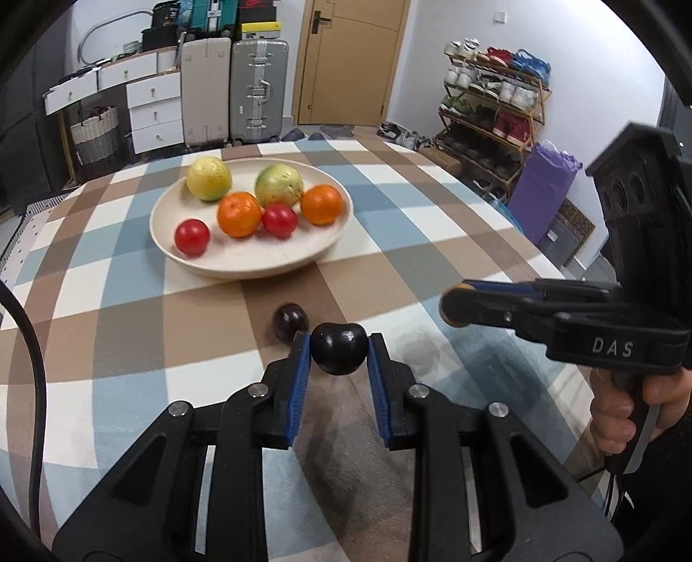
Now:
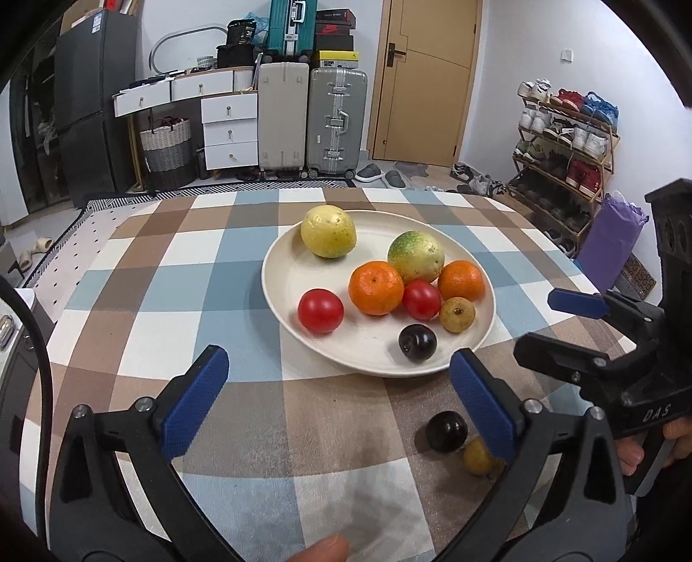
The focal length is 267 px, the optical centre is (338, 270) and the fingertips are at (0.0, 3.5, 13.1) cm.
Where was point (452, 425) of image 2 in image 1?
[290, 315]
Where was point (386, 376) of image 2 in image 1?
[240, 277]
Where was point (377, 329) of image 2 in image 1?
[241, 248]
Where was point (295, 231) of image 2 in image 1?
[183, 182]
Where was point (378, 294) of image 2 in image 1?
[237, 217]
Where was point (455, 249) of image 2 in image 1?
[325, 179]
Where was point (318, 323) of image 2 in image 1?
[189, 245]
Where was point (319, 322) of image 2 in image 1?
[190, 244]
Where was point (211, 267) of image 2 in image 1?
[121, 225]
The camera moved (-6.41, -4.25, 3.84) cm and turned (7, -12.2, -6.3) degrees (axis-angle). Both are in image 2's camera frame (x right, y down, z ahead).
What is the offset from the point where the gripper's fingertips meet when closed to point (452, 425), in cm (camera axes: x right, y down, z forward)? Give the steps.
Same point in image 1: (290, 315)
Lens distortion: too large to triangulate
Estimated depth ≈ 12.0 cm
Right of the camera ≈ 6.3 cm
Down from the camera ≈ 8.7 cm
Offset = (right, down, depth) - fingertips = (6.3, 8.7, 12.0) - (0.0, 3.5, 13.1) = (6.3, 5.2, -1.1) cm
Between the fingers? no
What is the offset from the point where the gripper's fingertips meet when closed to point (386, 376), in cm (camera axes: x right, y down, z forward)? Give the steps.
Same point in image 1: (240, 277)
Lens distortion: too large to triangulate
Estimated depth ≈ 14.5 cm
Right of the camera ≈ 2.8 cm
Down from the camera ≈ 6.2 cm
Offset = (right, down, depth) - fingertips = (2.8, 6.2, 14.5) - (0.0, 3.5, 13.1) = (2.8, 2.7, 1.4) cm
Between the fingers? no
